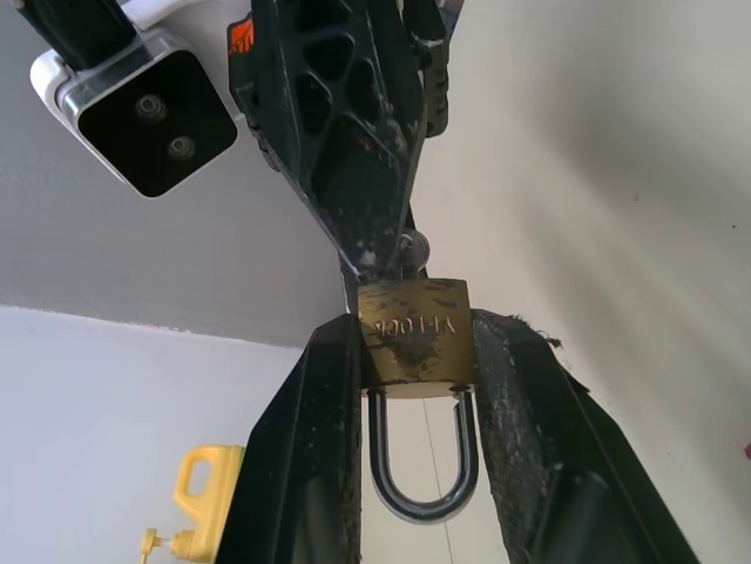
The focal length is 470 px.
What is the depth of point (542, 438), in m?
0.062
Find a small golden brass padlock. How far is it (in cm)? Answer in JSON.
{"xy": [415, 322], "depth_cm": 9.2}
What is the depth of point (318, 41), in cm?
8.7
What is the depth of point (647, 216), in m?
0.206
